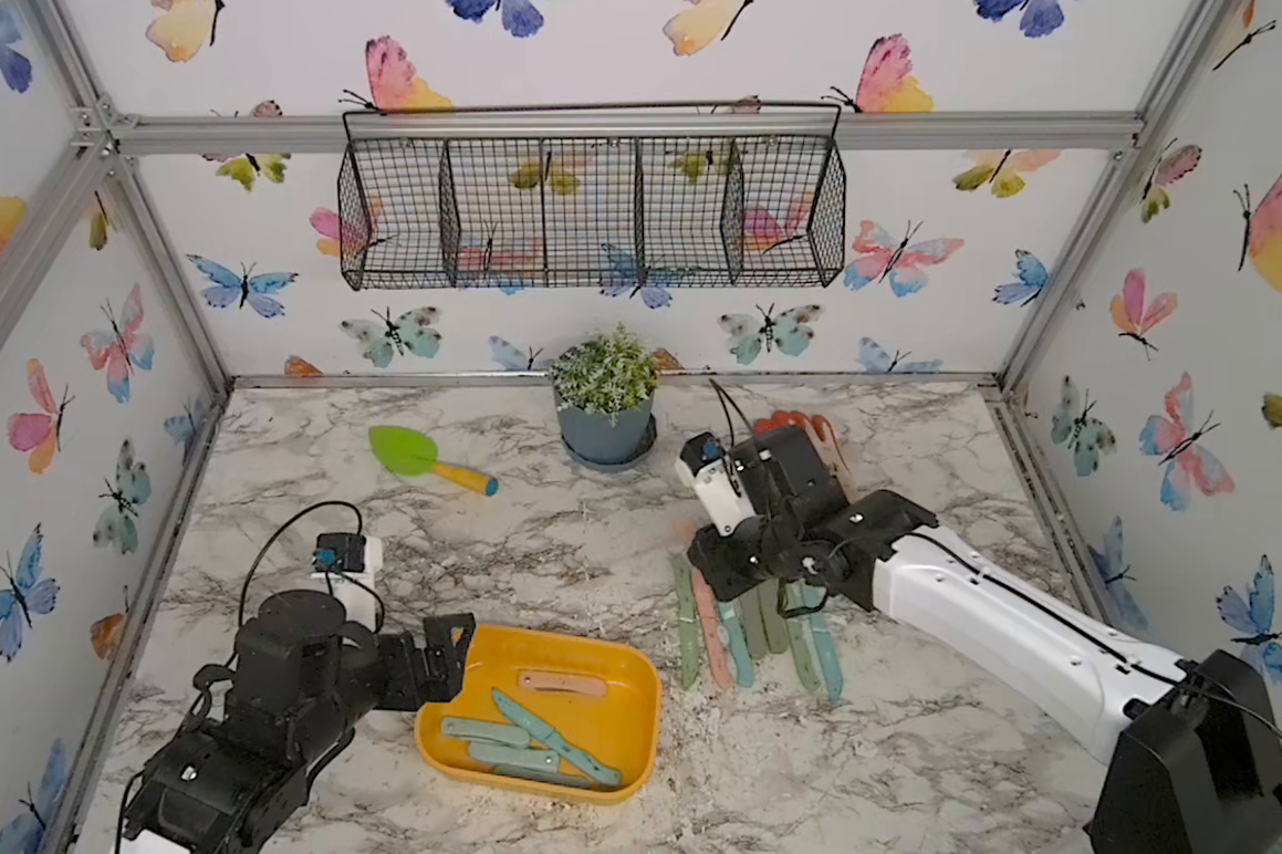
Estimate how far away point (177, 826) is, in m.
0.501
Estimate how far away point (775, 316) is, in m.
1.218
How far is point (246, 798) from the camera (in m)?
0.500
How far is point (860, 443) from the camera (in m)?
1.163
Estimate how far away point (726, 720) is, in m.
0.911
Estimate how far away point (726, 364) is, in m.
1.271
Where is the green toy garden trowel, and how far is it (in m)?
(409, 451), 1.155 m
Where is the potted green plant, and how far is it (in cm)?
(606, 384), 101.2 cm
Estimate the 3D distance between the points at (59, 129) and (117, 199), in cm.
10.0
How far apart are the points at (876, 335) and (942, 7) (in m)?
0.458
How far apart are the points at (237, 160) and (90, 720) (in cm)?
67.8
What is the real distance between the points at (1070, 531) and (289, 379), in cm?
113.3
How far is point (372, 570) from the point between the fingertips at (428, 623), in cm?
11.3
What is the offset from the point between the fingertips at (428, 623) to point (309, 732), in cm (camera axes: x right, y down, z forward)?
-5.0, 4.0, -18.2
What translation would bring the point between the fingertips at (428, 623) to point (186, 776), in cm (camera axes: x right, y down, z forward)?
-10.5, 4.5, -24.5
